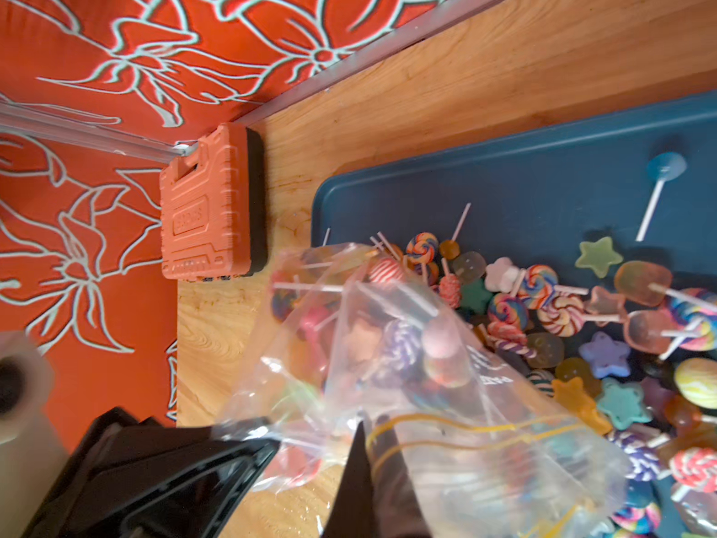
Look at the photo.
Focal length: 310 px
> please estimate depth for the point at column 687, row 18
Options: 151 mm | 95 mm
151 mm
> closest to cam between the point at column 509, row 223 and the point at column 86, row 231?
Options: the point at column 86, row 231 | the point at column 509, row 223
the point at column 509, row 223
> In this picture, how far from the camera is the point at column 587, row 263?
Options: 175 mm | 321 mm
175 mm
